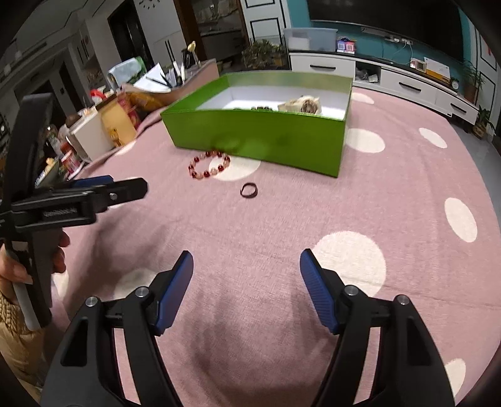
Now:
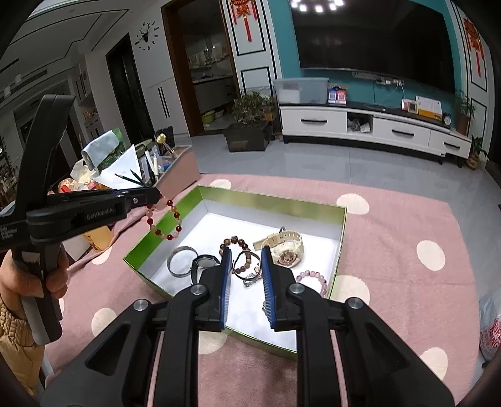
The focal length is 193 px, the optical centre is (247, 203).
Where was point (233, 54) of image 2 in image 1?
[242, 7]
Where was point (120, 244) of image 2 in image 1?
[145, 136]
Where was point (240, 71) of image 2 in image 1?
[250, 22]
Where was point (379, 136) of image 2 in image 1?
[386, 87]
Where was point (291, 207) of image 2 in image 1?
[308, 80]
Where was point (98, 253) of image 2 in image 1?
[121, 147]
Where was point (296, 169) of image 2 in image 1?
hidden
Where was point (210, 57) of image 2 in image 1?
[216, 13]
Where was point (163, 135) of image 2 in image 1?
[193, 44]
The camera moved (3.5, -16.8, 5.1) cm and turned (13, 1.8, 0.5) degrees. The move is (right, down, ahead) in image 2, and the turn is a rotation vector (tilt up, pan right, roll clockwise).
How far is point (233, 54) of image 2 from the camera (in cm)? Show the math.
Same point in image 1: (242, 7)
Lens distortion: too large to triangulate
Depth ≈ 161.7 cm
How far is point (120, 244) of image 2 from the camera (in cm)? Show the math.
Same point in image 1: (145, 136)
Lens distortion: too large to triangulate
Depth ≈ 37.3 cm
